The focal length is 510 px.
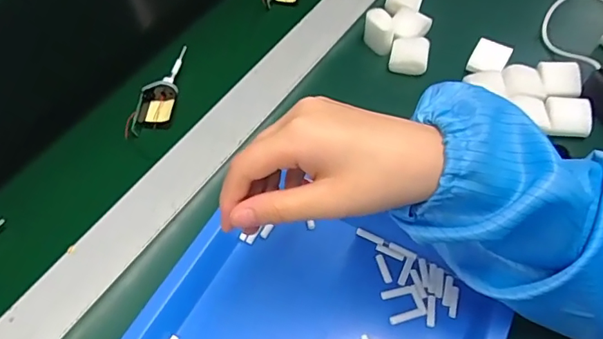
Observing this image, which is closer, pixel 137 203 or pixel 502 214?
pixel 502 214

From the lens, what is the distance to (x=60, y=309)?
14.94 inches

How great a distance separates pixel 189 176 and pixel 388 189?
0.231 meters

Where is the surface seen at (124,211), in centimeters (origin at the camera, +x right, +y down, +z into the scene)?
(-14.6, 3.4, 42.1)

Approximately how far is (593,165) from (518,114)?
0.074 m

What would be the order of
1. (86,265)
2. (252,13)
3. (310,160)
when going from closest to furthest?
(310,160), (86,265), (252,13)

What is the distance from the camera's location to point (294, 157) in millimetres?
264

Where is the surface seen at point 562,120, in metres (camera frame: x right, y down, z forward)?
(0.233, -0.044, 0.456)

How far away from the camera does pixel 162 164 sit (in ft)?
1.461

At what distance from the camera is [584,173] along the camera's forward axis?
1.012 feet

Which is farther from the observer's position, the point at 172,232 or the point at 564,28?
the point at 564,28

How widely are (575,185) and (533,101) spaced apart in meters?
0.223

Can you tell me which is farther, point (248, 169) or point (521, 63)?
point (521, 63)

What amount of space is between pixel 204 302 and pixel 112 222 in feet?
0.352

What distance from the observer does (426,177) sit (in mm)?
264

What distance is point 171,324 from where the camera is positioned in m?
0.371

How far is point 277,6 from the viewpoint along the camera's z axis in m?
0.592

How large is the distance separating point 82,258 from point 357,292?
216mm

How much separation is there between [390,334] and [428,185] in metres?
0.149

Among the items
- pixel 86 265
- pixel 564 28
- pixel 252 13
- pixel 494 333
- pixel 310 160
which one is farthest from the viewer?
pixel 252 13

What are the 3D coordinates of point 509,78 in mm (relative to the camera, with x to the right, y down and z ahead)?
(197, -86, 482)

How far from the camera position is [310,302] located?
0.377m

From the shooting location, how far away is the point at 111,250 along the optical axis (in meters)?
0.404
